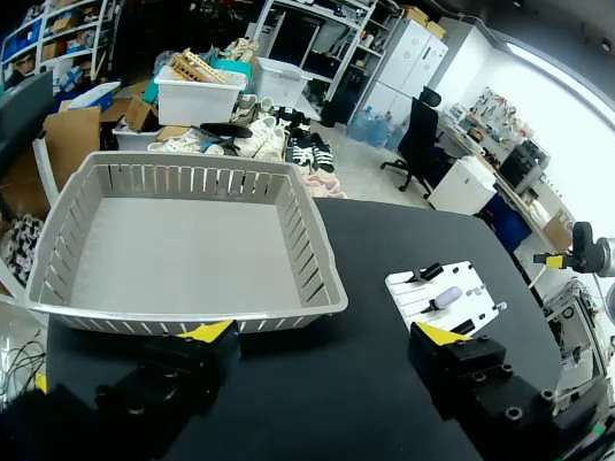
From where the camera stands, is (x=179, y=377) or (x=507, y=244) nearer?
(x=179, y=377)

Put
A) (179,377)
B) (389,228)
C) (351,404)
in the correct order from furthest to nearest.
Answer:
(389,228) → (351,404) → (179,377)

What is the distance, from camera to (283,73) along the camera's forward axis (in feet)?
3.650

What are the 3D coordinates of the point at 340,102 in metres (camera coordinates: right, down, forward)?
(0.429, -1.758, 2.990)

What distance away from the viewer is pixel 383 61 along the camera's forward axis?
8.336ft

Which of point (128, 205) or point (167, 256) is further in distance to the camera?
point (128, 205)

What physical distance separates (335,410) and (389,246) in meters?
0.312

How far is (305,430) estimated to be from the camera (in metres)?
0.191

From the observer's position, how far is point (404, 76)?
2684mm

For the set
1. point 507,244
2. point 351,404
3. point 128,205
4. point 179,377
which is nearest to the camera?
point 179,377

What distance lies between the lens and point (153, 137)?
1.238 m

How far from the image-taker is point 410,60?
98.06 inches

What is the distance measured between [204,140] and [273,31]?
2.344 m

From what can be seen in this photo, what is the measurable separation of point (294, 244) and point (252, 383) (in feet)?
0.629

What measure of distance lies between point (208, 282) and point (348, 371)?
0.204m

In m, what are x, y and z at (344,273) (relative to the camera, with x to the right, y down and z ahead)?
(0.056, 0.065, 0.363)

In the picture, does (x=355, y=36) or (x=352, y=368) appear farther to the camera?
(x=355, y=36)

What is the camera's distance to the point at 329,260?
0.261 m

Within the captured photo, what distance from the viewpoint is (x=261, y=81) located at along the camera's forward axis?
1.153 metres

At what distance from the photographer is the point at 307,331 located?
279 millimetres

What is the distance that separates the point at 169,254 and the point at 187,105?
876 mm

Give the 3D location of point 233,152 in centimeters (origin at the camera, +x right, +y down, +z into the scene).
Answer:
(-26.6, -27.8, 81.1)

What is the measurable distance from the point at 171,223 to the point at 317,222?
21.3cm
